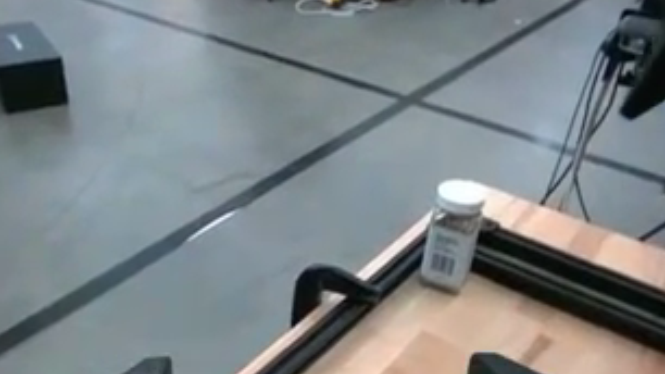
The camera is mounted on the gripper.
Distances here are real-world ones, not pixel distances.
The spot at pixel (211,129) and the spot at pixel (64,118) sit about 0.7 meters from each other.
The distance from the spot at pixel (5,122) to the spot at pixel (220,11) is 1.8 meters.
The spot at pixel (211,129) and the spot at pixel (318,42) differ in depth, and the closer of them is the spot at pixel (211,129).
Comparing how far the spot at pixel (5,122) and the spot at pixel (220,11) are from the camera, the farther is the spot at pixel (220,11).
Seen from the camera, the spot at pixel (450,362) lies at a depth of 0.6 meters.
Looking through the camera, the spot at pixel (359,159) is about 2.8 meters away.
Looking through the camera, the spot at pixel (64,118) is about 3.0 meters away.
